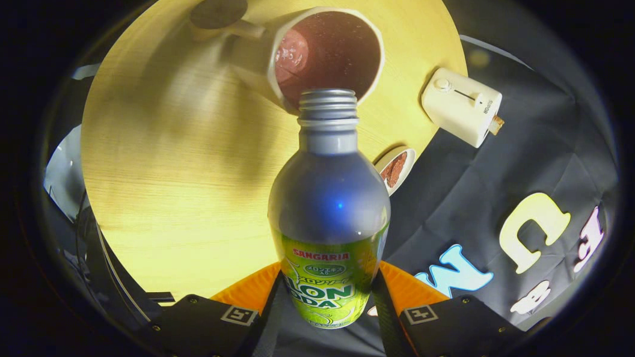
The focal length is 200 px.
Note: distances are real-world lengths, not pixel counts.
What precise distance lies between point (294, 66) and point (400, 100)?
25.1 cm

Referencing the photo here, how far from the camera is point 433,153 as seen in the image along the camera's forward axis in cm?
64.7

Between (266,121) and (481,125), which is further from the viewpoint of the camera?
(481,125)

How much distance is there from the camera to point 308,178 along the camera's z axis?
0.082 metres

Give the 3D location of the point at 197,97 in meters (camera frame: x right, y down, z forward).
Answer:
(-0.127, -0.097, 0.161)

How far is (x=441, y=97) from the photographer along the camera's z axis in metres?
0.316

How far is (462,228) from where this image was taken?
55.5cm

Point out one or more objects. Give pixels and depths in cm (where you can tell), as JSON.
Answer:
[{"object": "small white dish", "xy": [396, 169], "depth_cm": 49.5}, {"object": "round wooden table", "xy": [169, 159], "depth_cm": 17.9}, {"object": "cream boxy appliance", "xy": [461, 106], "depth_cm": 29.0}, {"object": "cup", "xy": [325, 57], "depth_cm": 15.9}, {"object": "coaster", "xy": [218, 11]}, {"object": "bottle", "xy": [328, 213], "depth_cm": 7.8}]

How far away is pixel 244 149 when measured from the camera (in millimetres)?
232

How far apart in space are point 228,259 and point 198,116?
0.987 ft

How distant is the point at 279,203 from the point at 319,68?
6.34 inches

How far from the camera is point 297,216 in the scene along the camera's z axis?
0.082m

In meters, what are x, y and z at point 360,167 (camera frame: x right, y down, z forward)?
(0.019, -0.005, 0.086)

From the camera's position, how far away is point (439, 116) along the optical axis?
364mm

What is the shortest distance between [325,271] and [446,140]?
0.748 meters

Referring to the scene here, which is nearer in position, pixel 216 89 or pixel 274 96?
pixel 274 96

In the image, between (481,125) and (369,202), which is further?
(481,125)

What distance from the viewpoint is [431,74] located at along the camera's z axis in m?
0.334
